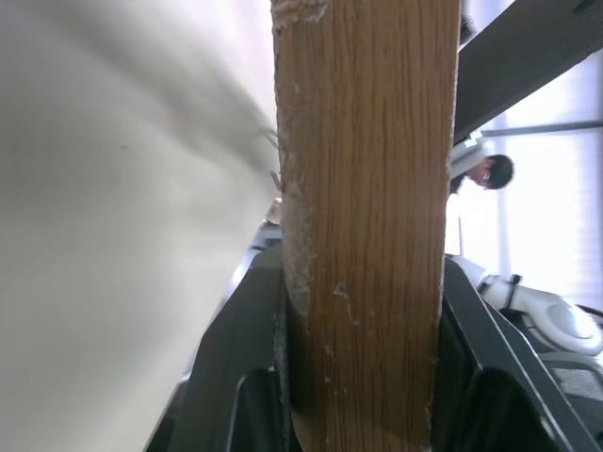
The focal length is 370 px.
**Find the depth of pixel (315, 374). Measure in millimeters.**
About 64 millimeters.

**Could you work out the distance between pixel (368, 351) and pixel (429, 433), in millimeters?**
They're about 19 millimeters apart.

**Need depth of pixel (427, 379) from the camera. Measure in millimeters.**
62 millimeters or so.

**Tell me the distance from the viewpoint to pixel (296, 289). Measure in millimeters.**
Around 62 millimeters.

